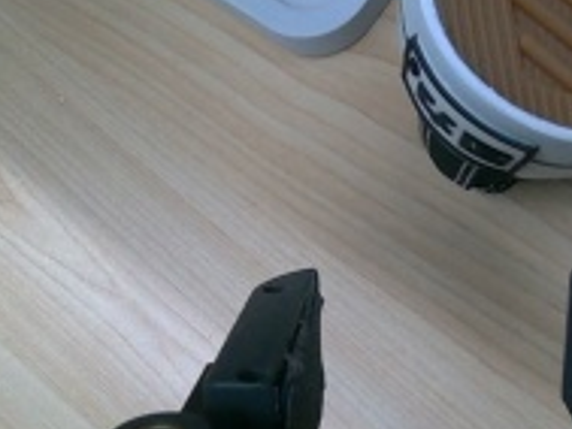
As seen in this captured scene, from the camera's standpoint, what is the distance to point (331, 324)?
0.656 feet

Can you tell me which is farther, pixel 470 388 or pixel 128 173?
pixel 128 173

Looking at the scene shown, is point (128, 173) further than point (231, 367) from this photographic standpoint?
Yes

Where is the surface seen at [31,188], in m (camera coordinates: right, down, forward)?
(-0.085, -0.008, 0.243)

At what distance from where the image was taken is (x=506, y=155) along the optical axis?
0.129m

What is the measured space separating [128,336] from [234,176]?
6.2 centimetres

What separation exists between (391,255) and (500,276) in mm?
33

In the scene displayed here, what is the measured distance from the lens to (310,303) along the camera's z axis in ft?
0.317

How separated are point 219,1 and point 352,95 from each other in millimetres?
53

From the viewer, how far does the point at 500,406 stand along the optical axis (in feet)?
0.588

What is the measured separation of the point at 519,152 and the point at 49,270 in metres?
0.167

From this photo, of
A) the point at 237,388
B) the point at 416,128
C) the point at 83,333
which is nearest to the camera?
the point at 237,388

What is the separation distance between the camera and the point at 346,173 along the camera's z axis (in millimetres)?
209

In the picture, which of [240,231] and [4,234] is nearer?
[240,231]

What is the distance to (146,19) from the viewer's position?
0.243m

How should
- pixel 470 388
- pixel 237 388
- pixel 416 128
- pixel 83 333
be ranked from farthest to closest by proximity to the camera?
pixel 83 333
pixel 416 128
pixel 470 388
pixel 237 388

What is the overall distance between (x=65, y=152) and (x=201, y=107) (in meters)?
0.051

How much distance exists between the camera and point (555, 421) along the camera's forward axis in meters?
0.174

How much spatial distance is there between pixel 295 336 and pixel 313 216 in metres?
0.125

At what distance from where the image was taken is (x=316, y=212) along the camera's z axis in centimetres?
20.9

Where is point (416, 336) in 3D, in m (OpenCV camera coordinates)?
(0.039, 0.037, 0.191)

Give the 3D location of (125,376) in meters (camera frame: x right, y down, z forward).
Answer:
(-0.050, 0.052, 0.217)

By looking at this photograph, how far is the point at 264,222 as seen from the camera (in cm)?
21.4
